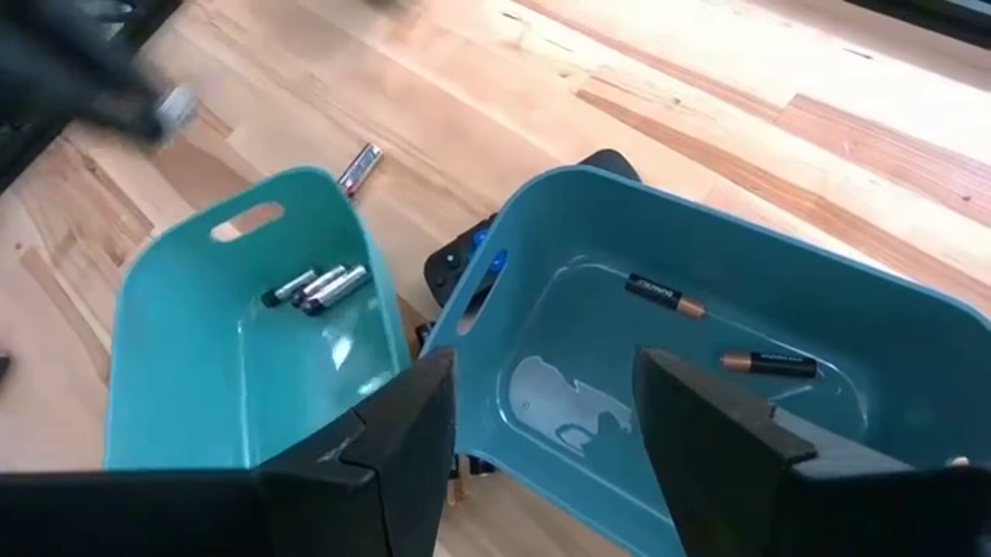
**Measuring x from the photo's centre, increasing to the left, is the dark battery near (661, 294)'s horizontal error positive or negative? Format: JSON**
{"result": "negative"}

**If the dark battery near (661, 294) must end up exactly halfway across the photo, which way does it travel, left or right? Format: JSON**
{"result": "left"}

